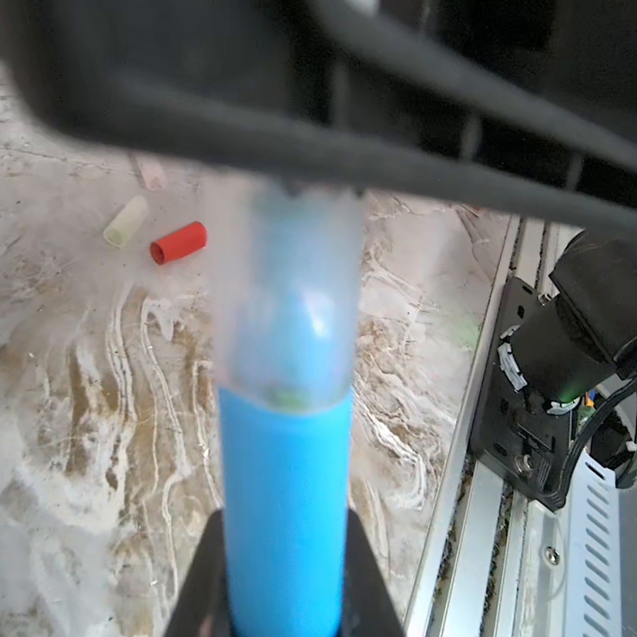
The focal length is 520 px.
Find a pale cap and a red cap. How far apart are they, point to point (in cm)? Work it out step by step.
Pale cap: pixel (125, 222), depth ≈ 35.3 cm
Red cap: pixel (178, 243), depth ≈ 34.8 cm
Difference in the image plane ≈ 3.9 cm
Depth difference = 35.3 - 34.8 = 0.5 cm
Total distance = √(difference in the image plane² + depth difference²) = √(3.9² + 0.5²) = 3.9 cm
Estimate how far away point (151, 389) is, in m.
0.288
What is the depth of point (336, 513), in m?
0.064
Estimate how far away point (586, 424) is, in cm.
38.3
